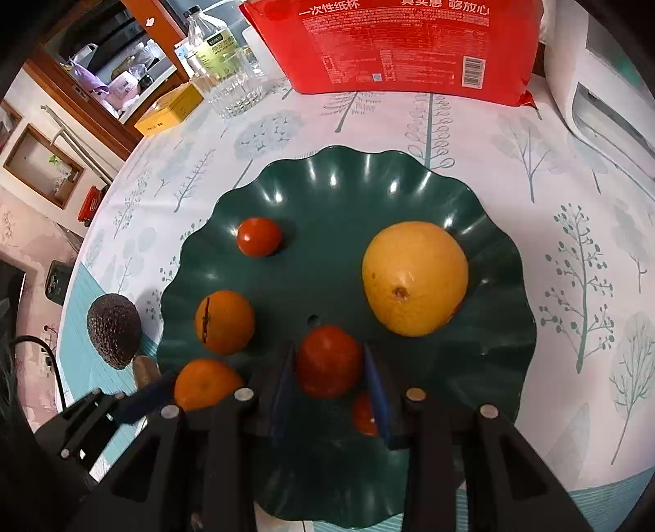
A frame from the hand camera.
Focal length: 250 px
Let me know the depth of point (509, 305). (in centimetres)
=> approx. 10.6 centimetres
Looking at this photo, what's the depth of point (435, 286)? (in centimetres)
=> approx. 9.4 centimetres
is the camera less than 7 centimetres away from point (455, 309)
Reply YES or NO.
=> NO
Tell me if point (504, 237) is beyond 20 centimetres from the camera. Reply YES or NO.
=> NO
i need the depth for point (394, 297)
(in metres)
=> approx. 0.101 metres
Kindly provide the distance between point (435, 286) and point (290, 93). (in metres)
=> approx. 0.317 metres
